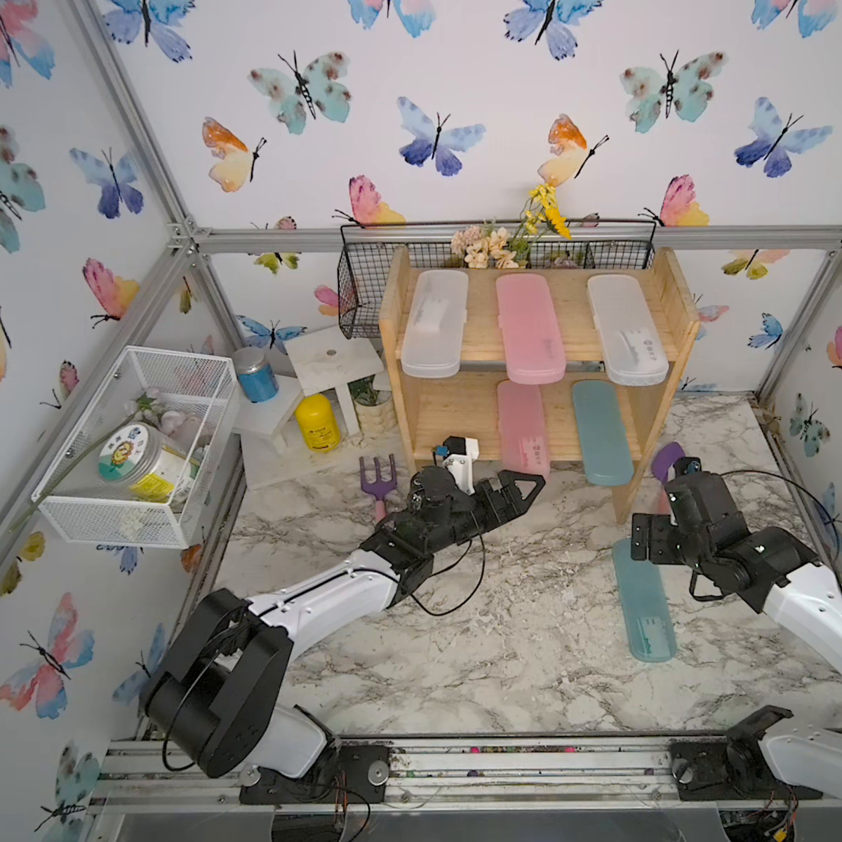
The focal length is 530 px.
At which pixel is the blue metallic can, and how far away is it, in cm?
(256, 377), 97.3 cm
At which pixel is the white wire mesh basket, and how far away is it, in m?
(146, 467), 0.637 m
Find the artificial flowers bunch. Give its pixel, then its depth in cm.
(486, 245), 82.9 cm
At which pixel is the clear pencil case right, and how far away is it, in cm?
(631, 346), 67.1 cm
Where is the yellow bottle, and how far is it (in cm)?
(321, 431), 106.0 cm
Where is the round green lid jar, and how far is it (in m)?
(136, 455), 0.639 m
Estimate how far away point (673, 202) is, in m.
0.94
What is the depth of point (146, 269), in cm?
88.0
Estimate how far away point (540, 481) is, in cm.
76.8
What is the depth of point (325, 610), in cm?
51.7
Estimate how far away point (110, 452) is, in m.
0.66
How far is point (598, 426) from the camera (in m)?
0.89
